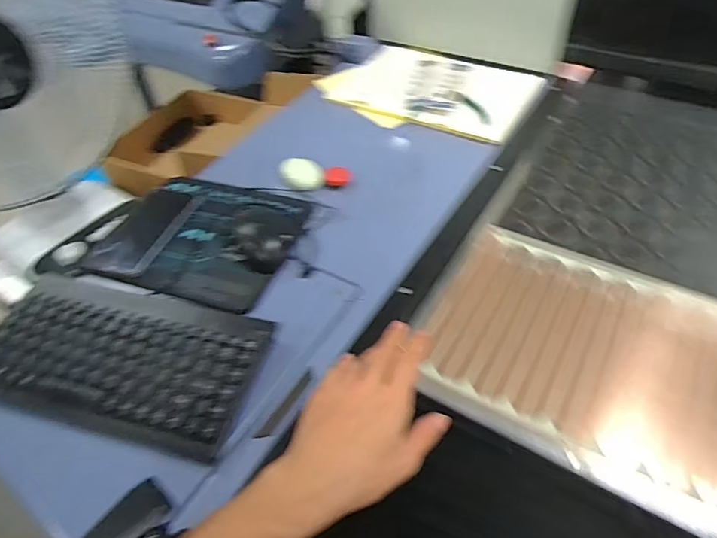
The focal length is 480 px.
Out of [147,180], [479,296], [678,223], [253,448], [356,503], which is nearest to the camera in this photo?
[356,503]

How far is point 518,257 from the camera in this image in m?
0.58

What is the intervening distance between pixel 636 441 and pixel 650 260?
245 millimetres

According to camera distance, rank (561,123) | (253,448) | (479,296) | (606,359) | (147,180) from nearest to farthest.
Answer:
(253,448) < (606,359) < (479,296) < (561,123) < (147,180)

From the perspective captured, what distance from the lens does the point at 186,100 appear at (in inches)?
55.91

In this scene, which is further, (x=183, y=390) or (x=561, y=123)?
(x=561, y=123)

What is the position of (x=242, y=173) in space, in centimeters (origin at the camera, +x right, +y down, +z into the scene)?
(-17.5, -14.3, 73.3)

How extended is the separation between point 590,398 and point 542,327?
88 millimetres

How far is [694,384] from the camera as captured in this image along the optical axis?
0.45 meters

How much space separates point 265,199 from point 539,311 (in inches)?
15.35

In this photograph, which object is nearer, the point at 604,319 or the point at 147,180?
the point at 604,319

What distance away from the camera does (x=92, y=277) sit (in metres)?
0.55

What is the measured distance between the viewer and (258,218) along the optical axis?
0.61 metres

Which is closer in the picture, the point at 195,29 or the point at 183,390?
the point at 183,390

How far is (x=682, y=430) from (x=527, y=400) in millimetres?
134

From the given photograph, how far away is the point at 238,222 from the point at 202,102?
1020 millimetres

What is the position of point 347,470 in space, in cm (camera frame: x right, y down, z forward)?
(-0.7, 13.7, 31.7)

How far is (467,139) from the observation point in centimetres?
76.4

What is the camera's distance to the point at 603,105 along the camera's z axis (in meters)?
0.87

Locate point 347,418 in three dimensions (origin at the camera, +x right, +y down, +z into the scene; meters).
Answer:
(-0.007, 0.107, 0.334)

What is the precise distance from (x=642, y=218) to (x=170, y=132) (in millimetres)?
1205

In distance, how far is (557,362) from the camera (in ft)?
1.57

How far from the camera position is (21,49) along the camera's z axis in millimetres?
734
